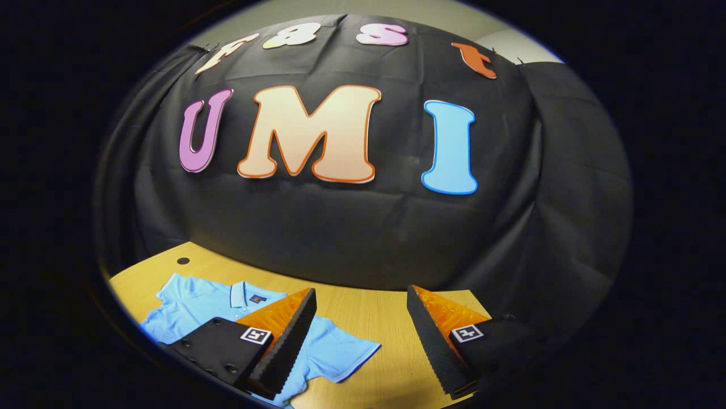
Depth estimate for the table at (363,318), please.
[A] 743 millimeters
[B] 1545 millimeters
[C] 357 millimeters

[C]

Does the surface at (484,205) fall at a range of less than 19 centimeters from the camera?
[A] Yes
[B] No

[B]

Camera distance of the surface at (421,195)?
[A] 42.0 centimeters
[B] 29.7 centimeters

[A]

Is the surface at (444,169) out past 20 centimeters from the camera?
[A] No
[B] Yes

[B]

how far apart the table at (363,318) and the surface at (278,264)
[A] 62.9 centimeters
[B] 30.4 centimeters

[B]

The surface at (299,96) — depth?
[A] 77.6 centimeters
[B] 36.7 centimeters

[B]

